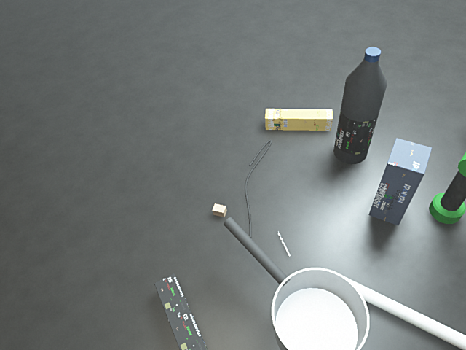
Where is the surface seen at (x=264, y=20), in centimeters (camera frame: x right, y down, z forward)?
(12.3, -60.3, 144.7)

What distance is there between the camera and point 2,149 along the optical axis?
1.14 meters

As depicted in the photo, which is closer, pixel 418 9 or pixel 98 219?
pixel 98 219

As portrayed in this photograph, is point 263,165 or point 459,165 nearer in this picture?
point 459,165

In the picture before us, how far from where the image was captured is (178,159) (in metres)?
1.05

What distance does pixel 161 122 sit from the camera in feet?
3.77

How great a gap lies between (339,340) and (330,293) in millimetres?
92

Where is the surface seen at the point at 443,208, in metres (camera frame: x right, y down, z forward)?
(0.473, 0.074, 0.834)

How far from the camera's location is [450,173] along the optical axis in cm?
93.0

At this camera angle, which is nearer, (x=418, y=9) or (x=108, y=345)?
(x=108, y=345)

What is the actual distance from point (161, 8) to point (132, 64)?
0.39 meters

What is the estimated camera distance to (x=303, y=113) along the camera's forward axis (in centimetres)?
104.5

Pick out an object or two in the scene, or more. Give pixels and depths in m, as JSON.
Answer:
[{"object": "pot", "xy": [312, 305], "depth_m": 0.763}]

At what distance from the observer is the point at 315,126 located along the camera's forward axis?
105.2 centimetres

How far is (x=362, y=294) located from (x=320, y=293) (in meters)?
0.09

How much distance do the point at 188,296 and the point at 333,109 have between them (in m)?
0.68

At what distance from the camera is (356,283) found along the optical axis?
0.76 metres

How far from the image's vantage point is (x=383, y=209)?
84.0 cm
